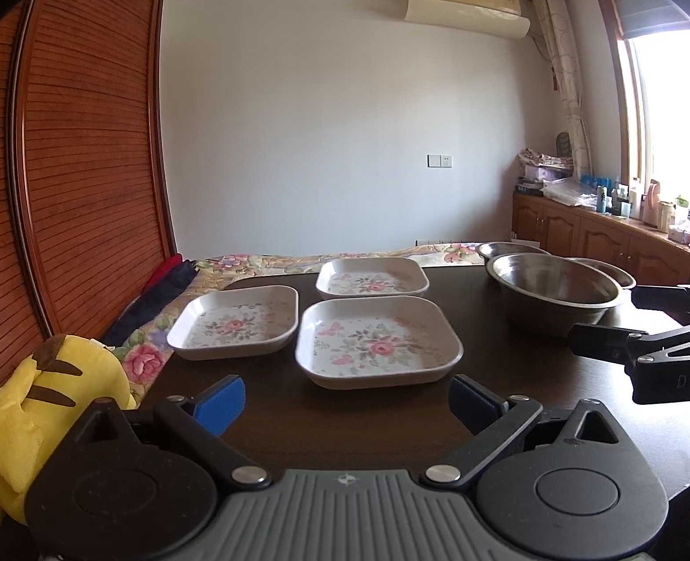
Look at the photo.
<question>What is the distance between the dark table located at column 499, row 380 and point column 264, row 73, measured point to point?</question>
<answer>219 cm</answer>
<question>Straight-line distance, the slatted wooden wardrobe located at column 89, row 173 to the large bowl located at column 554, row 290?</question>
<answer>110 cm</answer>
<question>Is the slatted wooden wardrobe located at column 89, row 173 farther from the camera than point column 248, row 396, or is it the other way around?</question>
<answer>the slatted wooden wardrobe located at column 89, row 173</answer>
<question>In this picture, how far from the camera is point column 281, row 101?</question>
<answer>186 cm</answer>
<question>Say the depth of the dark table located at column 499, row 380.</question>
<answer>26 cm</answer>
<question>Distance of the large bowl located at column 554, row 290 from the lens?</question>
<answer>38 cm</answer>
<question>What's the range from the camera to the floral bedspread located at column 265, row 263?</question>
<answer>140 cm</answer>
